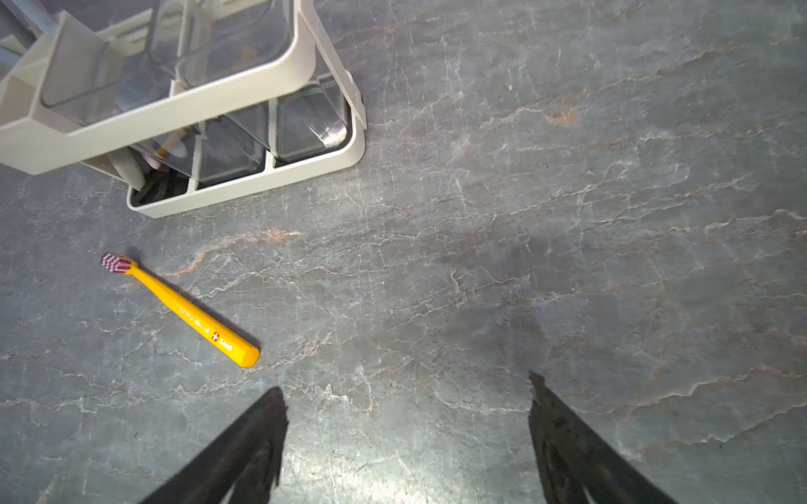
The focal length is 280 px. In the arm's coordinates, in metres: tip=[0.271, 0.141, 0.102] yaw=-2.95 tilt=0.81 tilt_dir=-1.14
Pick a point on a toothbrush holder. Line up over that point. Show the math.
Toothbrush holder: pixel (174, 110)
Going straight down, the gripper lands at: (440, 377)
Gap right in the image ≈ -0.140 m
Gap up in the image ≈ 0.137 m
Image right, in the arm's axes = (cos(yaw), sin(yaw)) = (cos(-2.95), sin(-2.95)) = (-0.982, -0.190)
Image up, in the arm's axes = (-sin(yaw), cos(yaw)) = (0.190, -0.982)
Move = gap right × image right + gap up × image up = -0.140 × (-0.982, -0.190) + 0.137 × (0.190, -0.982) = (0.164, -0.108) m
Goal = tip + move = (0.271, 0.141) + (0.164, -0.108) = (0.435, 0.033) m
Distance to move = √(0.164² + (-0.108)²) = 0.196 m
Lined up to begin with (within 0.02 m)? 0.196 ≥ 0.02, so no
